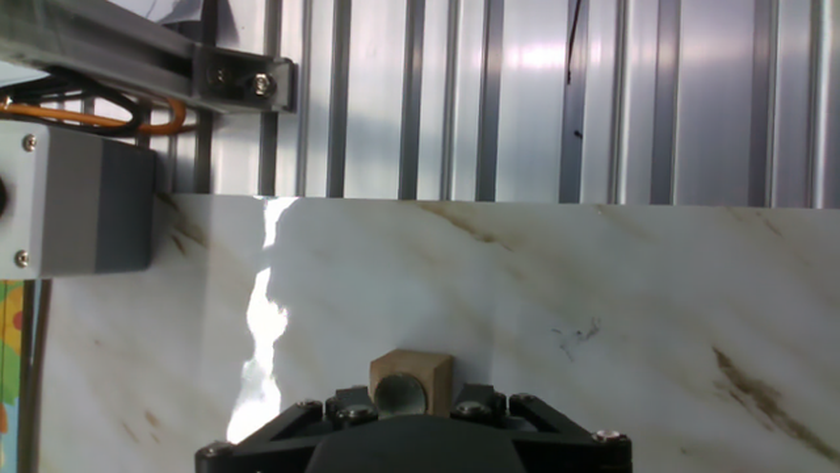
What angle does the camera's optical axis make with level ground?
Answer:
75 deg.
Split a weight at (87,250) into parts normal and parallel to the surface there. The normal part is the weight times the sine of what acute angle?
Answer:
0 deg.
